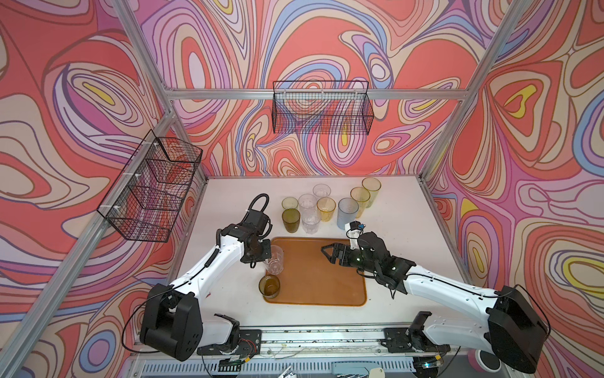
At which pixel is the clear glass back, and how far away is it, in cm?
(320, 190), 112.5 cm
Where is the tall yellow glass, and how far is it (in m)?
(361, 195), 1.043 m
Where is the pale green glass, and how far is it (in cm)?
(288, 203), 103.8 cm
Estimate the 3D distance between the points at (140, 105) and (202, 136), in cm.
29.9
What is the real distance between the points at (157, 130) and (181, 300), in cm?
70.4
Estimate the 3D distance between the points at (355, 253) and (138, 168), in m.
0.729
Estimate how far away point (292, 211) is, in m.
0.980
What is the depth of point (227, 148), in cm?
113.5
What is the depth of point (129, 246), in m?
0.744
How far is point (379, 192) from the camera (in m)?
1.027
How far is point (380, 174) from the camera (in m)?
1.271
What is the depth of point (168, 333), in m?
0.420
